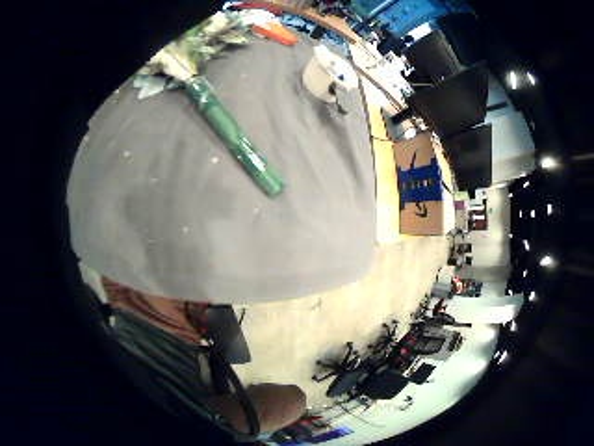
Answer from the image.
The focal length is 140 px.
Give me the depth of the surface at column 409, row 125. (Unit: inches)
26.3
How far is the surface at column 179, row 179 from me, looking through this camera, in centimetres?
16.9
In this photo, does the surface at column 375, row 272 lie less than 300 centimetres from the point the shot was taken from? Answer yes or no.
Yes
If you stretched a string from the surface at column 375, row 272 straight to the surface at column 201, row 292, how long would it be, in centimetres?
177.2
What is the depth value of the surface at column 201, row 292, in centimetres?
16.7
